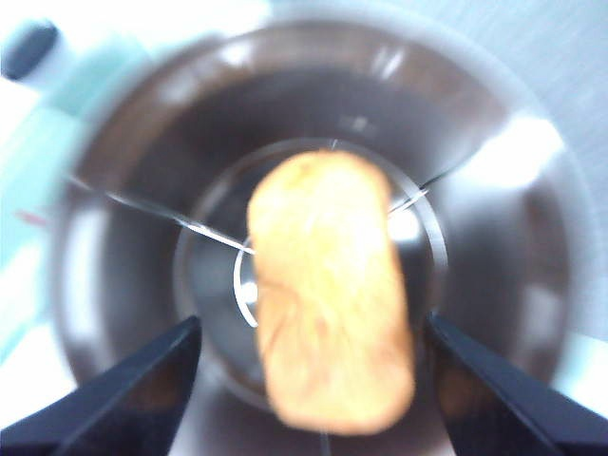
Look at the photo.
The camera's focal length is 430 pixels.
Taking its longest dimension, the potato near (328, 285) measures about 0.085m.
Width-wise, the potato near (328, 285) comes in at 0.045m.
